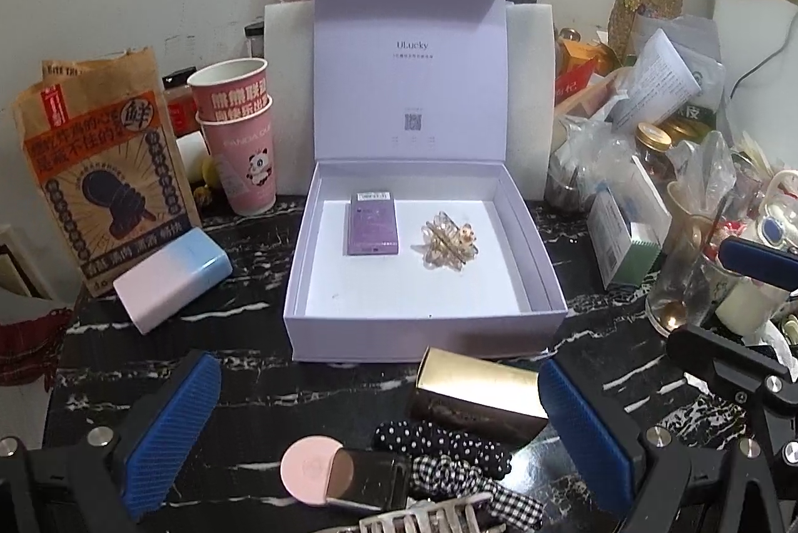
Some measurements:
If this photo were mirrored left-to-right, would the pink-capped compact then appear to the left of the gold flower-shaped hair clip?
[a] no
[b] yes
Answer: a
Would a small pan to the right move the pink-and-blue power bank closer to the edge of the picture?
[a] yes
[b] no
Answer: a
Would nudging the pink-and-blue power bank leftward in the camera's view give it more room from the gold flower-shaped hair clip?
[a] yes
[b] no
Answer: a
